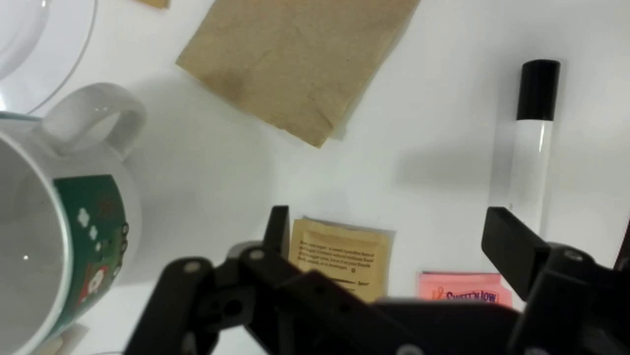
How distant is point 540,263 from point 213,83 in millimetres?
196

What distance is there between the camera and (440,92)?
232 mm

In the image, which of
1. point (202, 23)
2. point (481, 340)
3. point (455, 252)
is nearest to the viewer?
point (481, 340)

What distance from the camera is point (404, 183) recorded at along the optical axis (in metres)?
0.238

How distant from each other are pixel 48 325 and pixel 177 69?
0.155 meters

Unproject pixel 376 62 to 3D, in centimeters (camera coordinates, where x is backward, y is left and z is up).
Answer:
(-22.5, -3.7, 7.2)

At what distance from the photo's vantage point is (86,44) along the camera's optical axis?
229 millimetres

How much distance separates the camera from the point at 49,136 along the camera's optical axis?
6.14 inches

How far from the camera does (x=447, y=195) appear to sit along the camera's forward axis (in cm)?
23.9

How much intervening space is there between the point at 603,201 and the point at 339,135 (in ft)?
0.588

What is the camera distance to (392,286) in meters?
0.245

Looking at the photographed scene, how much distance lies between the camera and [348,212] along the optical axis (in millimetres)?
240

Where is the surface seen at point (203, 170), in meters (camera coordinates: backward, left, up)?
(-0.238, 0.076, 0.005)

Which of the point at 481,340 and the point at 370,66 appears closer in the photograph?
the point at 481,340

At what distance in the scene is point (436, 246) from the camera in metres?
0.242

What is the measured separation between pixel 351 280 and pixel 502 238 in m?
0.117

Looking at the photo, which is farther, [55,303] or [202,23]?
[202,23]

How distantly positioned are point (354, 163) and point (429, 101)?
0.062 m

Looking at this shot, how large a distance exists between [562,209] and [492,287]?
0.227ft

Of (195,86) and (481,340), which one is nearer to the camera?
(481,340)

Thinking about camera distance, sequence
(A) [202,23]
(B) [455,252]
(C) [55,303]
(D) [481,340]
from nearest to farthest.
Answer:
1. (D) [481,340]
2. (C) [55,303]
3. (A) [202,23]
4. (B) [455,252]

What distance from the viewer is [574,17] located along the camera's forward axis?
8.94 inches

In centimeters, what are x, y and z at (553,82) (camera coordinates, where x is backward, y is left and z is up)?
(-22.0, -14.4, 5.9)
